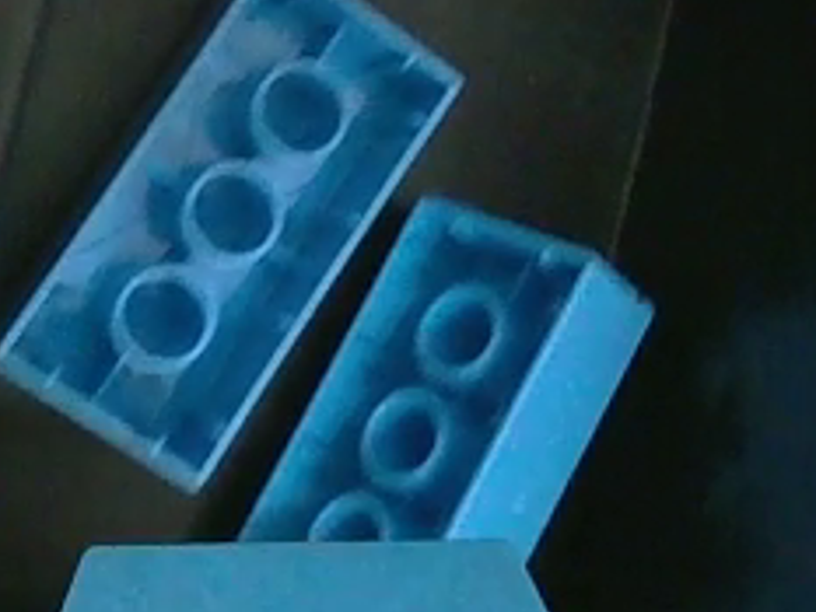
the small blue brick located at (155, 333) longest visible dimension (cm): 6.3
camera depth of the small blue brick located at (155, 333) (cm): 17.5
